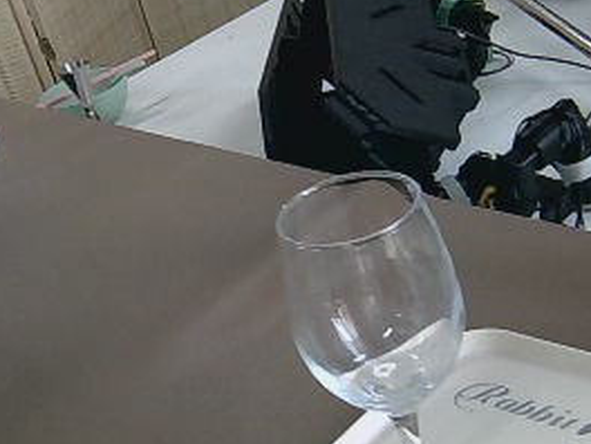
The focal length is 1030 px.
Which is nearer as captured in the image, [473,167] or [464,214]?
[464,214]

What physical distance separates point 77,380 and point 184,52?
3.371 ft

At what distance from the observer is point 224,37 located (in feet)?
5.604

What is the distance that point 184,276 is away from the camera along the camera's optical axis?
843 millimetres

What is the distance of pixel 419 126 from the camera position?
984 mm

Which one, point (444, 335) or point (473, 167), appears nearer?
point (444, 335)

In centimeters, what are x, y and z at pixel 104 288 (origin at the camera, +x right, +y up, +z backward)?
(-16.1, -5.5, -86.3)

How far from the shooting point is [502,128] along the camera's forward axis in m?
1.167

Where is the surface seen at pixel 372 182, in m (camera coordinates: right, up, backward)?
(0.034, 0.017, -0.462)

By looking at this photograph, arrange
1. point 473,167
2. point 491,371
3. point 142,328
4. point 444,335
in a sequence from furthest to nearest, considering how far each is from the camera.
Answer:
point 473,167, point 142,328, point 491,371, point 444,335

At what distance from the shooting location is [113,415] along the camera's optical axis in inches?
27.49

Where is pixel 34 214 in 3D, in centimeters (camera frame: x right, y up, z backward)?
(-26.5, 0.9, -103.9)

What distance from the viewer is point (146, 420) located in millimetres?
684

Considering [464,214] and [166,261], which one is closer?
[464,214]

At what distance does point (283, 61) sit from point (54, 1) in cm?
109.5

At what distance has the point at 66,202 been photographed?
104.1cm

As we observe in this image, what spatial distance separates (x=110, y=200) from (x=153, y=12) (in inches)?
57.25

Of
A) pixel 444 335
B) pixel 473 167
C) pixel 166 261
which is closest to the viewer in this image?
pixel 444 335

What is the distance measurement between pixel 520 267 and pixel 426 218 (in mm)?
315

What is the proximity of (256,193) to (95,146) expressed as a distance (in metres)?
0.295

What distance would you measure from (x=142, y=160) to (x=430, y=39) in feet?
1.057

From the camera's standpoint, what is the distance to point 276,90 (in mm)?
1062

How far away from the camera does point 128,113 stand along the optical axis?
1.525 metres
